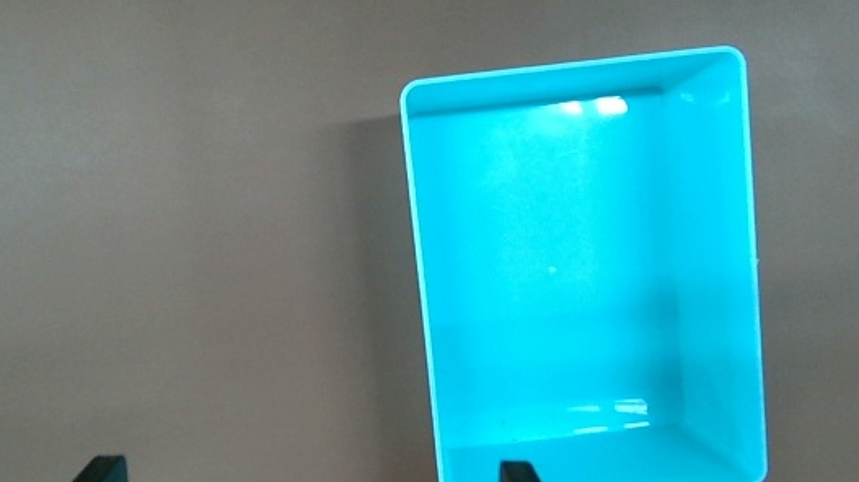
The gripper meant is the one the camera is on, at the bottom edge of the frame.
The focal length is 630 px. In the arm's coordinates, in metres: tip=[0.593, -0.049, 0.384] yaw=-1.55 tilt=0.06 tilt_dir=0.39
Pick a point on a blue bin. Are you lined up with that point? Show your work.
Blue bin: pixel (579, 189)
Going straight down, the gripper lands at: (354, 287)
Gap right in the image ~ 0.192 m
Gap up in the image ~ 0.081 m
Image right, in the arm's axes = (cos(yaw), sin(yaw)) = (cos(-1.55), sin(-1.55)) = (0.021, -1.000)
Image up, in the arm's axes = (-sin(yaw), cos(yaw)) = (1.000, 0.021)
Move = gap right * image right + gap up * image up = 0.192 * (0.021, -1.000) + 0.081 * (1.000, 0.021) = (0.085, -0.190) m
New position = tip + move = (0.593, -0.049) + (0.085, -0.190) = (0.678, -0.239) m
Length of the move = sqrt(0.085**2 + (-0.190)**2) = 0.208 m
Lined up (within 0.02 m)? 0.208 >= 0.02, so no
